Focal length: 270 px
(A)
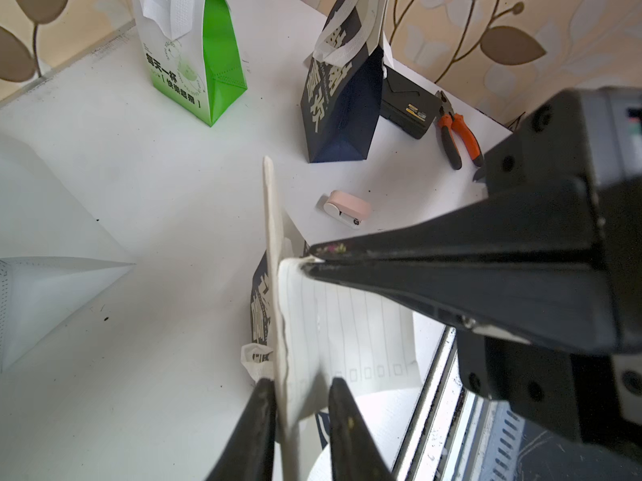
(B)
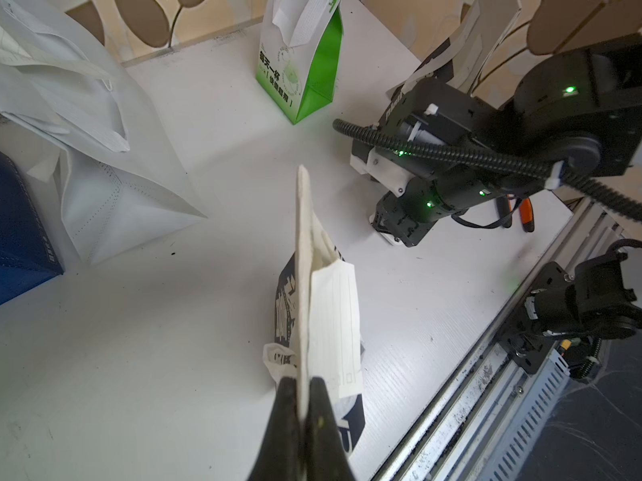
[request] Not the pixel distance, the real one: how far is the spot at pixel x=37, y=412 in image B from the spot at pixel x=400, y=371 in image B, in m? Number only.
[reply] 0.431
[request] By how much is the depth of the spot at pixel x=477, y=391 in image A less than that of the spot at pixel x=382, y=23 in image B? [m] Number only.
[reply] 0.540
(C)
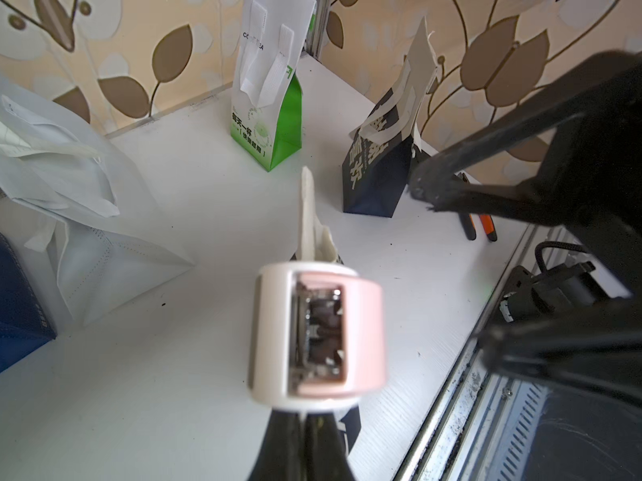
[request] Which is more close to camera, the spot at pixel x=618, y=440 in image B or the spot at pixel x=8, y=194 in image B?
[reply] spot at pixel x=8, y=194 in image B
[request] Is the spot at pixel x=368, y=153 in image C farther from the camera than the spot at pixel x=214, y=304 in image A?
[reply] yep
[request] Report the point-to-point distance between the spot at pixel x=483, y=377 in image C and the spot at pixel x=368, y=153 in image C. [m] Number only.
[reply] 0.375
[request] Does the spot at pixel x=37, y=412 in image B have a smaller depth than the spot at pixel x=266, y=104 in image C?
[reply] yep
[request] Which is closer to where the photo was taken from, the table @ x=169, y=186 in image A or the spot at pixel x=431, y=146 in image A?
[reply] table @ x=169, y=186 in image A
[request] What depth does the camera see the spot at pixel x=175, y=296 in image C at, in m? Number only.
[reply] 0.385
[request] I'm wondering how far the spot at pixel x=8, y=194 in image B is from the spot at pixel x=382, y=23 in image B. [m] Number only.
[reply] 0.776
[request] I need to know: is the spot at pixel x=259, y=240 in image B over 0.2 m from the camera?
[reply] yep
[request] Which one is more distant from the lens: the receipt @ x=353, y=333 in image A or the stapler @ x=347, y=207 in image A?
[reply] stapler
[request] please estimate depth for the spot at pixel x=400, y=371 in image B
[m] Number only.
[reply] 0.381
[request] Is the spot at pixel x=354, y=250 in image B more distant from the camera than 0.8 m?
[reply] nope
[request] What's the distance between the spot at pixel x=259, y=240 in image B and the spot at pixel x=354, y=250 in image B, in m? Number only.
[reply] 0.149
